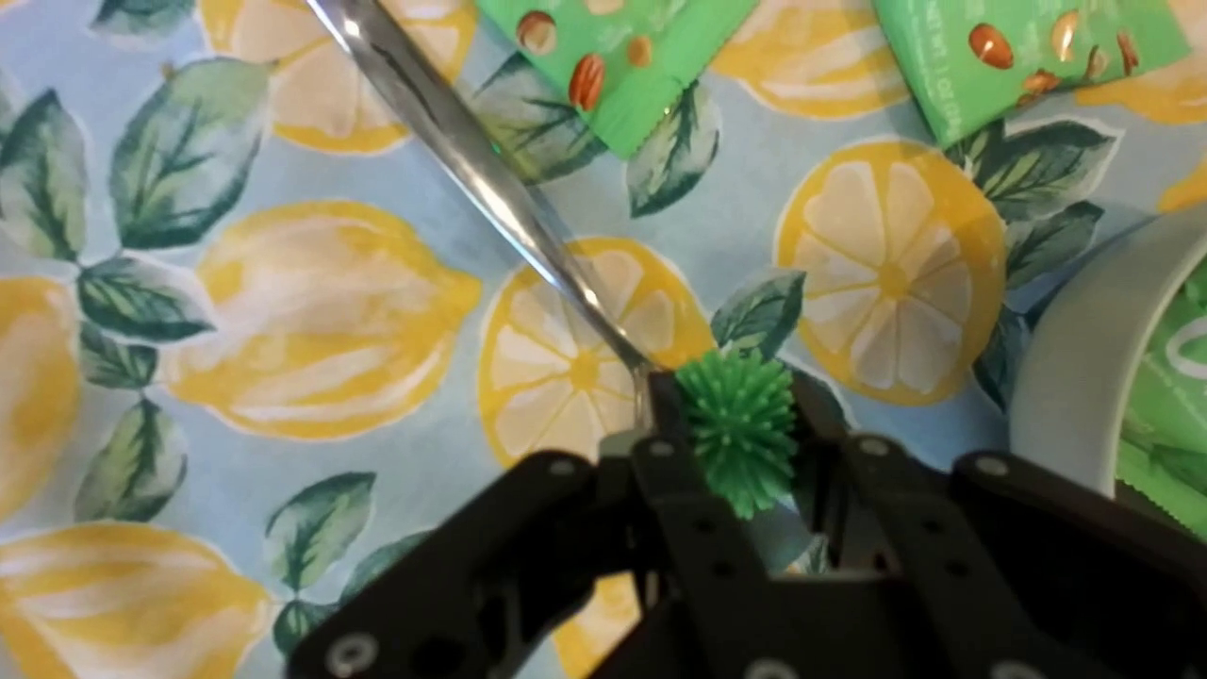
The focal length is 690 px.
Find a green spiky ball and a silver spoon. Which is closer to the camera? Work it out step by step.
Green spiky ball: at (740, 435), depth ≈ 15.5 cm
Silver spoon: at (490, 190), depth ≈ 19.4 cm
Comparison: 15.5 < 19.4
Answer: green spiky ball
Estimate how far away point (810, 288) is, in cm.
20.9
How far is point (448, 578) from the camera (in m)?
0.093
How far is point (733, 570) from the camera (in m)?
0.089
